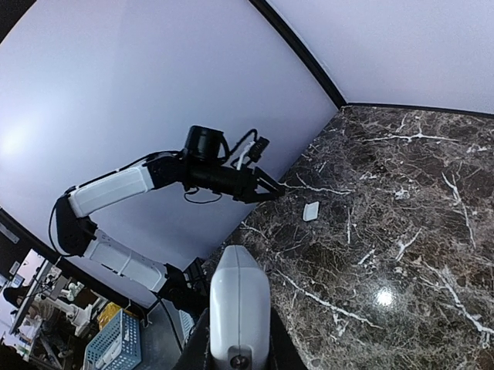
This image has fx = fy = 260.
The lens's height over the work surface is 405 mm.
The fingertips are 334 mm off the work surface.
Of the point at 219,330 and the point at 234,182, the point at 234,182 is lower.
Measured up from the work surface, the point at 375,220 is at 0 mm.
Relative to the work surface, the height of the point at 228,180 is 206 mm.
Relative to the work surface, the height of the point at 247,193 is 166 mm.
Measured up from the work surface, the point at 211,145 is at 275 mm.
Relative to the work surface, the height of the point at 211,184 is 223 mm.
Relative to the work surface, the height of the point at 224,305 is 361 mm.
